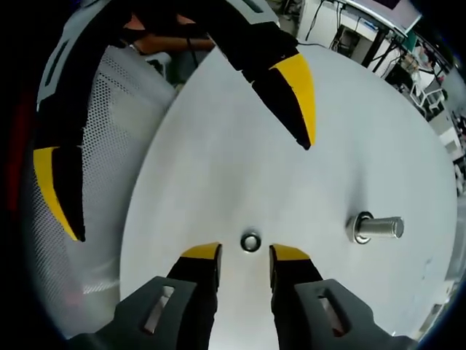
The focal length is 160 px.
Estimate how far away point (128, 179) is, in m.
0.17
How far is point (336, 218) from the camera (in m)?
0.14
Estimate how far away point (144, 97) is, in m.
0.16
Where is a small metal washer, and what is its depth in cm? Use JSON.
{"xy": [251, 241], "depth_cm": 13.5}
